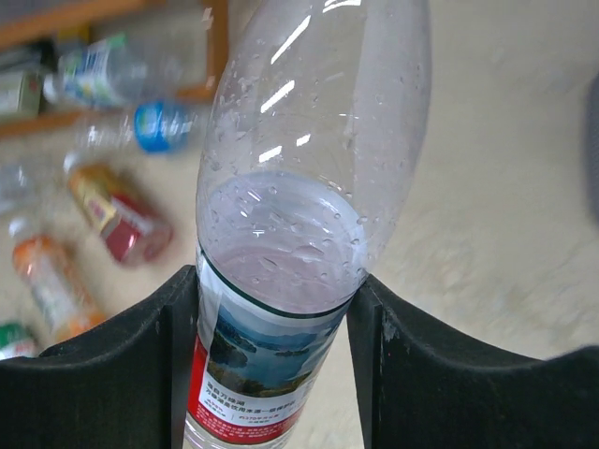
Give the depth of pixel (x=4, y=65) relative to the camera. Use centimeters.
58 centimeters
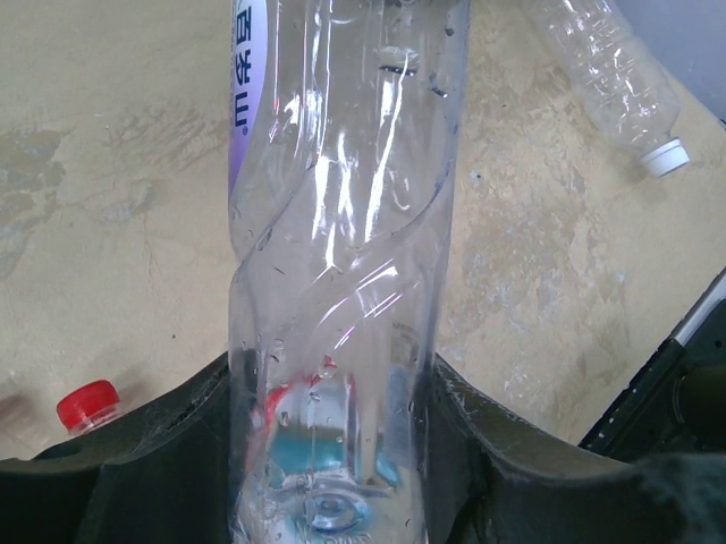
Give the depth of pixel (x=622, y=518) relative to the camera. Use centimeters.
4 centimeters
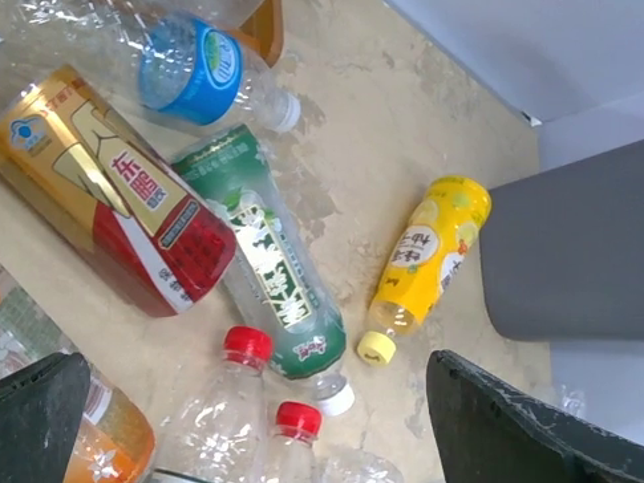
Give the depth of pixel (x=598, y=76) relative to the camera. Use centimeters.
85 centimeters
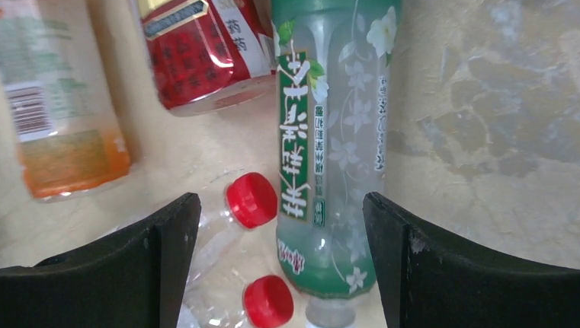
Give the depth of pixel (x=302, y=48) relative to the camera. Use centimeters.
15 centimeters
